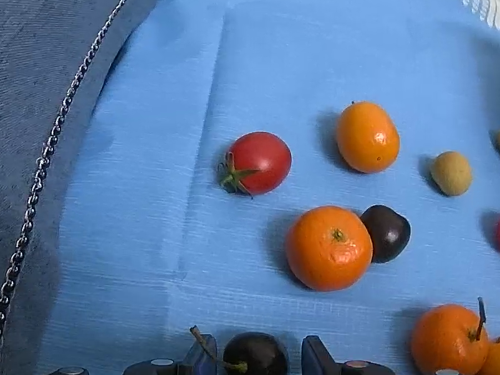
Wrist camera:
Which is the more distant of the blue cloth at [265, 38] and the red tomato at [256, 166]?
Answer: The blue cloth lies farther out.
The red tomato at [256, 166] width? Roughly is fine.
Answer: Probably around 3 cm.
